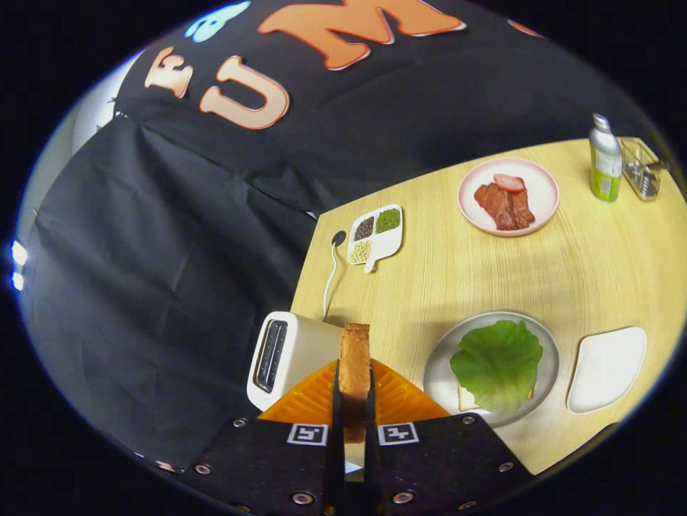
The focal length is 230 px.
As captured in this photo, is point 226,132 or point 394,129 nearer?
point 394,129

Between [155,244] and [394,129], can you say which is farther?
[155,244]

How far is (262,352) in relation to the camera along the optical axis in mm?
379

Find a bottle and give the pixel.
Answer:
(605, 159)

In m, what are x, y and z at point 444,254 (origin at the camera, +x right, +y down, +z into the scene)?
(0.191, -0.008, 0.419)

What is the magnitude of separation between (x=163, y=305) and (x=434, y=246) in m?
0.926

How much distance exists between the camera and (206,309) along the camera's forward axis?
80.5 centimetres

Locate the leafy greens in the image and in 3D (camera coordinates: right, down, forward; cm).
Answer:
(497, 364), at (20.7, 16.3, 23.5)

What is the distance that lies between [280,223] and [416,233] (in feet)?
2.344

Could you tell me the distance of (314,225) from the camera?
1.110 metres

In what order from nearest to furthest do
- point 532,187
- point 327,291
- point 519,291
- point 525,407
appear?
point 525,407
point 519,291
point 532,187
point 327,291

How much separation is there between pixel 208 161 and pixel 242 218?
13.57 inches

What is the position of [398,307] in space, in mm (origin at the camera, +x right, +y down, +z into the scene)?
(105, 108, 427)

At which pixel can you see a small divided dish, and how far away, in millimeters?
(377,235), 553 millimeters

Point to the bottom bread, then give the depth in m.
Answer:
(464,401), 0.237 m

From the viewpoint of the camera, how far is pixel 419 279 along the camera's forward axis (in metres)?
0.429

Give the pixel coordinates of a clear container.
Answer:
(642, 172)

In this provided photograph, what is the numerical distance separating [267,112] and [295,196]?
0.486 metres

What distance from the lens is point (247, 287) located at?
0.968m

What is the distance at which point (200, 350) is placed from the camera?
2.401 feet

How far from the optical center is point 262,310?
0.995 meters

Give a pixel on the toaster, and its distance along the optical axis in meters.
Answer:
[285, 357], 0.321 meters

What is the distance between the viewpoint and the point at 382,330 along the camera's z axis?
42.3 centimetres
